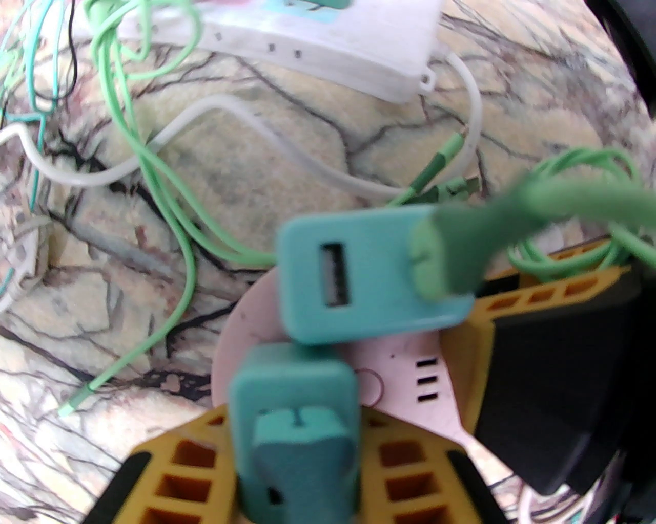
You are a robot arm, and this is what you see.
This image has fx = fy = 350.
In terms of depth, which comes first from the camera: the teal plug seen at [291, 388] or the pink socket seen at [410, 378]? Format: JSON
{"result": "teal plug"}
The teal plug seen at [291, 388] and the pink socket seen at [410, 378]: distance, in millimetres? Format: JSON
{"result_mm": 55}
Please report the distance between the lens and pixel [220, 281]. (in millimetres) Format: JSON
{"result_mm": 140}
which one closer to camera, pixel [228, 26] or pixel [544, 392]? Format: JSON
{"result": "pixel [544, 392]"}
Pixel [301, 130] — depth, in millimetres? Format: JSON
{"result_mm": 147}
Give me the direct distance from pixel [61, 347] to pixel [220, 281]. (in millimetres) Format: JSON
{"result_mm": 97}
In this image, is pixel [286, 89] over 80 mm away from the camera? Format: JSON
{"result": true}
What's the depth to pixel [199, 390], in millimetres? Format: JSON
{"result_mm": 134}
